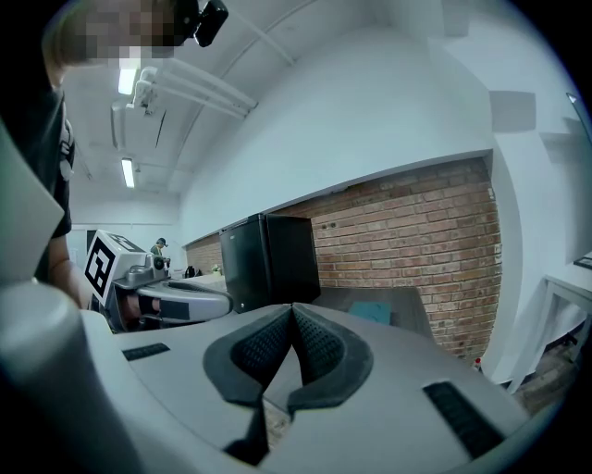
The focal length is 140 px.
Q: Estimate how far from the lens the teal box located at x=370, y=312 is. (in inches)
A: 16.6 in.
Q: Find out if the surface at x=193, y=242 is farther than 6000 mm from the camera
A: Nope.
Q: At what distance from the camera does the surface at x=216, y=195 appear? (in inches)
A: 69.9 in.
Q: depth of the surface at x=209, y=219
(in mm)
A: 1935 mm.
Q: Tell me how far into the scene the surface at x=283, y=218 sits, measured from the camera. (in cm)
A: 63.9 cm.
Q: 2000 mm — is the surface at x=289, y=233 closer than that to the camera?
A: Yep.
